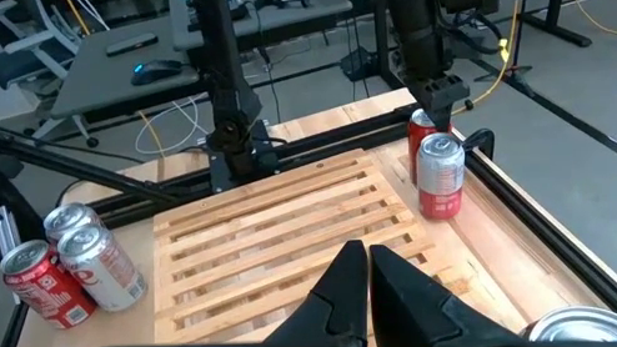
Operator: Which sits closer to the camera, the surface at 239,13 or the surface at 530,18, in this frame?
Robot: the surface at 239,13
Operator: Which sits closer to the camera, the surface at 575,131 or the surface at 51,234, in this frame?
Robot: the surface at 51,234
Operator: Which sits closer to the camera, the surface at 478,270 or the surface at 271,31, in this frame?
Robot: the surface at 478,270
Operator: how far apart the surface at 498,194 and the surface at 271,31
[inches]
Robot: ~27.2 inches
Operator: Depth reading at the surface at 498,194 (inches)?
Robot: ~24.1 inches
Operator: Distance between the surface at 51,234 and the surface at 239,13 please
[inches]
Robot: ~29.2 inches
